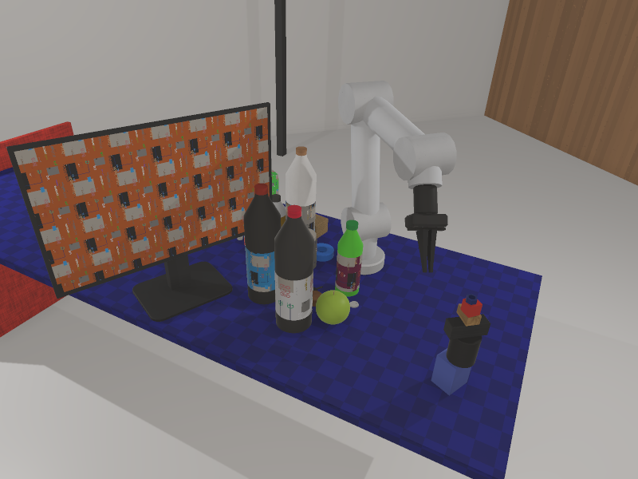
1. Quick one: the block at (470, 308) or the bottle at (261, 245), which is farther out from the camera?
The bottle
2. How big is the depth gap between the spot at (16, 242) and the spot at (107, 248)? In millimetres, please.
357 millimeters
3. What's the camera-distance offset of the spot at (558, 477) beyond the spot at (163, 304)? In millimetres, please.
385 millimeters
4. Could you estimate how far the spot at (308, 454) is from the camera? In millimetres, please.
1590 millimeters
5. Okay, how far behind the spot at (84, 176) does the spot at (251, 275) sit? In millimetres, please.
214 millimeters
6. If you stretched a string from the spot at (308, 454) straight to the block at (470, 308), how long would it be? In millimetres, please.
993 millimeters
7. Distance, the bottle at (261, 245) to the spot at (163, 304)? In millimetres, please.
300 millimeters
